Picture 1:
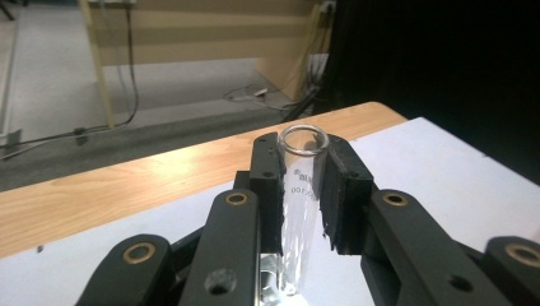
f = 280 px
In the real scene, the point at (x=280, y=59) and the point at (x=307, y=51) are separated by 0.26 meters, point to point.
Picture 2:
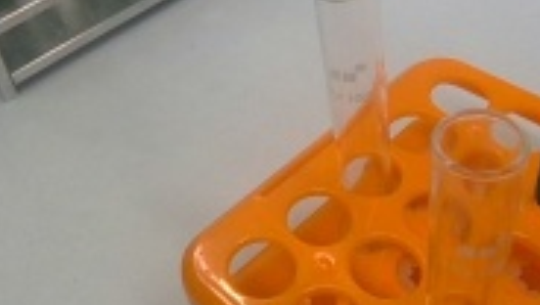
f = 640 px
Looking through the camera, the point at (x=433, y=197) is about 0.12 meters away.
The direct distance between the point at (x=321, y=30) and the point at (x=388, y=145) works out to 0.05 meters.
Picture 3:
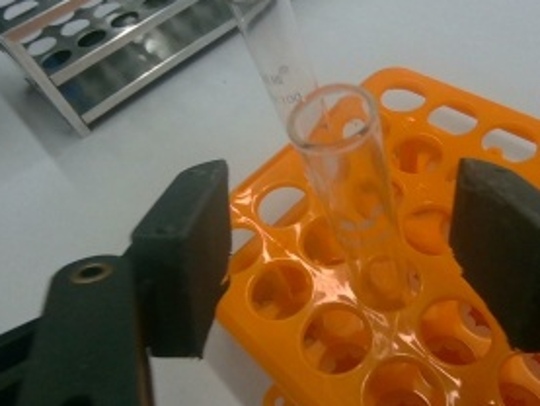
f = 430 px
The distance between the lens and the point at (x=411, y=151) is 0.15 meters.
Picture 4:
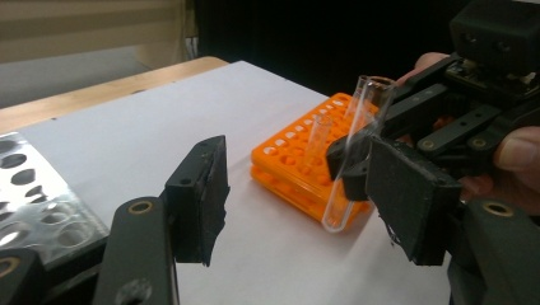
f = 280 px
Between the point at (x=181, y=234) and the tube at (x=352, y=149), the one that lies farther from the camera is the tube at (x=352, y=149).
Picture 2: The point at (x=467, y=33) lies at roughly 0.31 meters from the camera.
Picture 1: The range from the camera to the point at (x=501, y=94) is 0.90 meters.
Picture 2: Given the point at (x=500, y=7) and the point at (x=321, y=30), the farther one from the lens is the point at (x=500, y=7).
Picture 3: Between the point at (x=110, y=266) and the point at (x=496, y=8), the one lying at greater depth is the point at (x=496, y=8).
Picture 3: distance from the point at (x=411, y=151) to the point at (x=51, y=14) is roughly 0.20 meters
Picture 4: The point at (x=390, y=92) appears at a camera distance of 0.14 meters.
